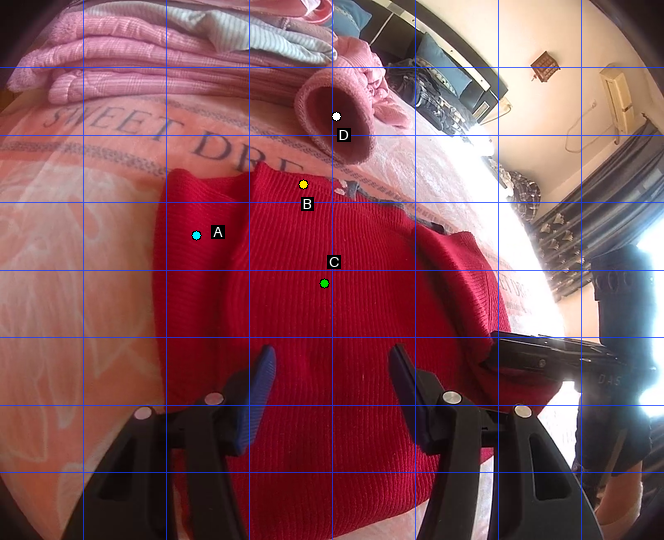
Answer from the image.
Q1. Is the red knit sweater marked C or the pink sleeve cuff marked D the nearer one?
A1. The red knit sweater

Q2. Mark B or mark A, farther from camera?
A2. Mark B

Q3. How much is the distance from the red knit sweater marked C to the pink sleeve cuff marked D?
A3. About 21 centimetres

